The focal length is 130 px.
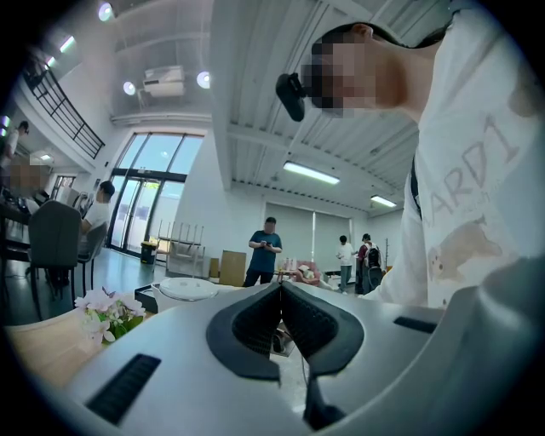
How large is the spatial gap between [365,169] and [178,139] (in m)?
6.064

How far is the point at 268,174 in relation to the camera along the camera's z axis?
10.486ft

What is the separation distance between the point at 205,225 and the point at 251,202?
1418mm

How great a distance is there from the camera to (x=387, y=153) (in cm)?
185.6

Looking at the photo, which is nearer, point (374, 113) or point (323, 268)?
point (374, 113)

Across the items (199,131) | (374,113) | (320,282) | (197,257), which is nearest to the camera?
(374,113)

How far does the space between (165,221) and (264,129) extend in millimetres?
3662

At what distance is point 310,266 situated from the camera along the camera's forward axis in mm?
3549

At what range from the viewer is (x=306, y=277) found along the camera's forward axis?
3166mm

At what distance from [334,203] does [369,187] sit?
165.4 cm

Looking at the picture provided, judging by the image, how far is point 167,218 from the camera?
314.8 centimetres

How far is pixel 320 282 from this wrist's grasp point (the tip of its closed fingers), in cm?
361.8

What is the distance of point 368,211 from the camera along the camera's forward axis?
4.929 m

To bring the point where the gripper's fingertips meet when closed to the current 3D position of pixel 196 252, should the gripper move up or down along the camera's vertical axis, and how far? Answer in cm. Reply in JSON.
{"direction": "down", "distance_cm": 67.5}

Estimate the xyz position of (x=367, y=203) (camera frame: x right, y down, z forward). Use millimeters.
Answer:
(3357, -534, 4158)

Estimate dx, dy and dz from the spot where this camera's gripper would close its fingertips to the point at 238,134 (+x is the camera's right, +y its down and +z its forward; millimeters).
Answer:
(-601, -1352, 1644)

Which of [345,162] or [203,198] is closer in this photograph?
[345,162]

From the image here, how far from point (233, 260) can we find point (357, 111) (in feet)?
12.455

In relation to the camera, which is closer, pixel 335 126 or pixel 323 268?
pixel 335 126

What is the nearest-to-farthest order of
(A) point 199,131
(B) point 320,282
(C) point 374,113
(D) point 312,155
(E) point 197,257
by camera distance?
(C) point 374,113 < (D) point 312,155 < (E) point 197,257 < (B) point 320,282 < (A) point 199,131

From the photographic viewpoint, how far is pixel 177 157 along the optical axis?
355.9cm

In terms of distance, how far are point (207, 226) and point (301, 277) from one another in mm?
2779

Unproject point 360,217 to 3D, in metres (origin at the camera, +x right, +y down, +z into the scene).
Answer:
(3.633, -0.036, 4.977)

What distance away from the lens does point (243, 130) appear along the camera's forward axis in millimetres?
1769

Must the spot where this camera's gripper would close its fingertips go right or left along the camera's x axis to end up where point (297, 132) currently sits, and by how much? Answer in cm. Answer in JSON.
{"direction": "right", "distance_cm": 29.8}

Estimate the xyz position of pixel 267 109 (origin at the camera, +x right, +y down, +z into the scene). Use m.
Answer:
(-0.120, -1.554, 1.509)

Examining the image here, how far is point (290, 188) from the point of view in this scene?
379.6cm
